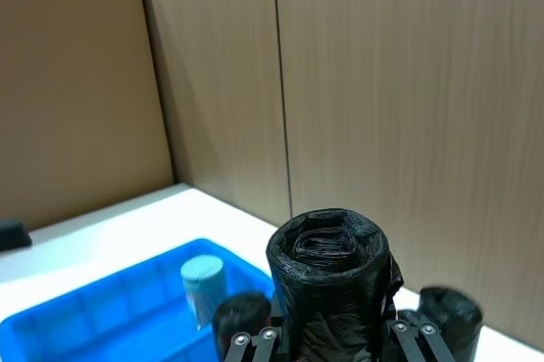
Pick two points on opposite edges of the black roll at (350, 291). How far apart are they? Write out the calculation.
Actual span ≈ 4.4 cm
Edge pixels: (281, 307), (402, 281)
Span in the image = sqrt((402 - 281)^2 + (307 - 281)^2) = 124 px
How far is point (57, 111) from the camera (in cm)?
74.7
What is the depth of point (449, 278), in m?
0.504
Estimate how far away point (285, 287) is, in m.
0.128
